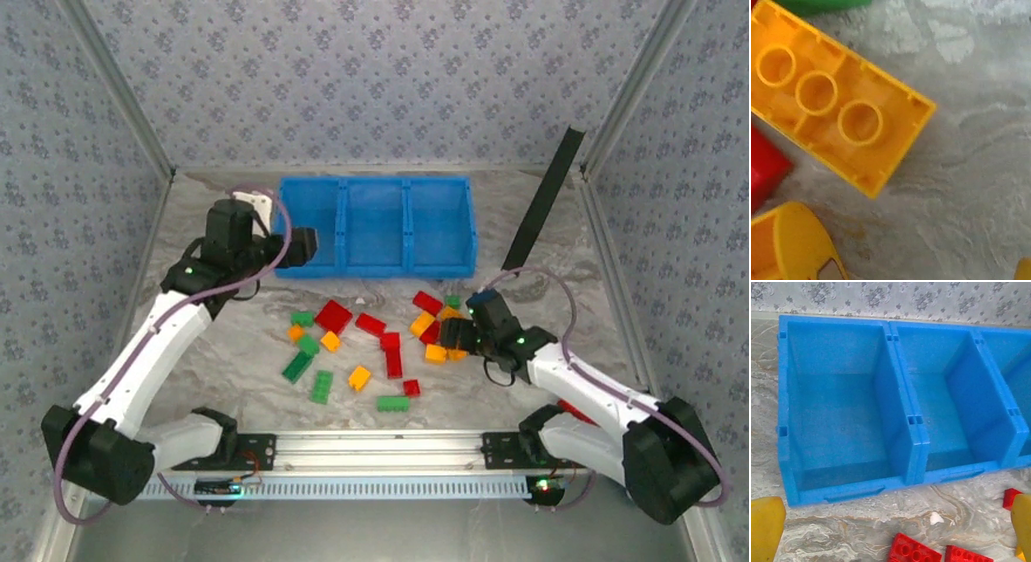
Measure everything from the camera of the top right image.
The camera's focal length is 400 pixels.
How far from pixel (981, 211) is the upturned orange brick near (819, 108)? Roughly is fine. 6 centimetres
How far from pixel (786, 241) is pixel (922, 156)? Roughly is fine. 5 centimetres
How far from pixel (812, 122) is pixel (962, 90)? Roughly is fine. 5 centimetres
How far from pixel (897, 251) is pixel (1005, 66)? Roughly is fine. 7 centimetres
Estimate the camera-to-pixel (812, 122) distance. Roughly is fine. 12 centimetres
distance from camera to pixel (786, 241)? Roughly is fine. 11 centimetres
